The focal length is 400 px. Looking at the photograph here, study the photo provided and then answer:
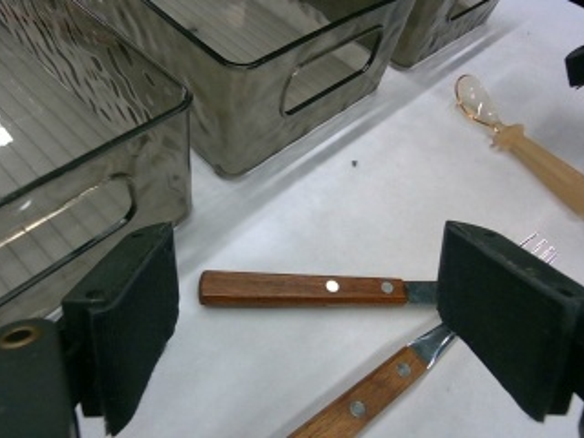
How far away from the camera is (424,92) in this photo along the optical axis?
30.7 centimetres

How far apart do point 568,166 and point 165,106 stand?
25.7cm

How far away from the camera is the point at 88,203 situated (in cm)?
20.0

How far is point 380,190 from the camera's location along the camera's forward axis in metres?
0.243

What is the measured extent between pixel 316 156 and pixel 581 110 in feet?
0.789

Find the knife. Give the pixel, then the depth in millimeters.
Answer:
(302, 289), 186 millimeters

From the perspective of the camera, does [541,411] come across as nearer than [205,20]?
Yes

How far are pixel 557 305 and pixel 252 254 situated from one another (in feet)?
0.492

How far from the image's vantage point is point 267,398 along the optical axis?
0.166 metres

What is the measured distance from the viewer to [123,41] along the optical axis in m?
0.164

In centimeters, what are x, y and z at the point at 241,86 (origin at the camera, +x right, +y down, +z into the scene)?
(-2.2, -5.8, 17.2)

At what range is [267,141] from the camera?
0.725 feet

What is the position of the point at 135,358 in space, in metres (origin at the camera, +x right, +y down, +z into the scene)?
(-0.030, 0.027, 0.074)

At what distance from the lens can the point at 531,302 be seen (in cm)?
7.3

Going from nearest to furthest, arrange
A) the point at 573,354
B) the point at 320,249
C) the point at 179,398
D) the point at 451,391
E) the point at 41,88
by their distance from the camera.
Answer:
the point at 573,354 → the point at 179,398 → the point at 451,391 → the point at 320,249 → the point at 41,88

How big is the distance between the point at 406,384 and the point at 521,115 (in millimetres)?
245

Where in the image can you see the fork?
(375,384)

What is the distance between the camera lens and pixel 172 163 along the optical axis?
163 millimetres

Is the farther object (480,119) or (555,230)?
(480,119)
